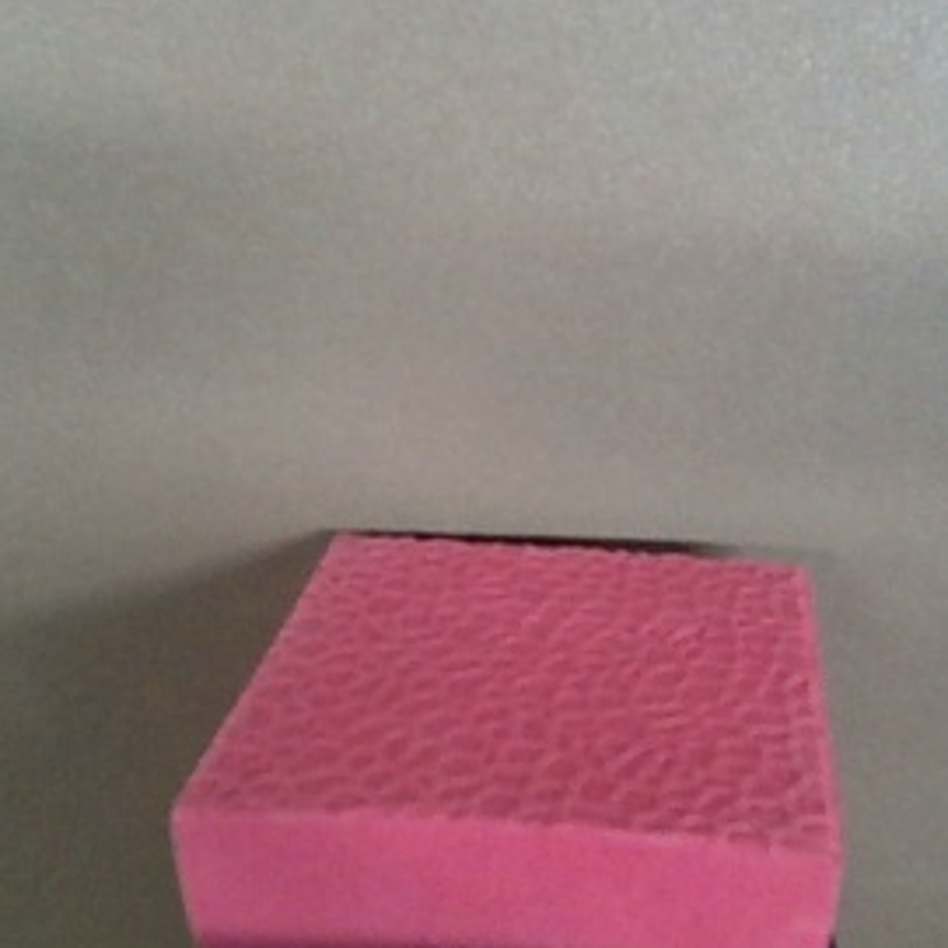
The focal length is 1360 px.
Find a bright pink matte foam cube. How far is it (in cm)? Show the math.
Position in the image: (508, 820)
Endpoints: (190, 914), (834, 914)
Size in pixels = 834 − 190 = 644 px
True size ≈ 5.8 cm
Distance = focal length × true size / size in pixels = 1360 × 5.8 / 644 = 12.2 cm
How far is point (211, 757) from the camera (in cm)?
12.6
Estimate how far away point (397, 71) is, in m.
0.16
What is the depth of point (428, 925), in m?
0.12
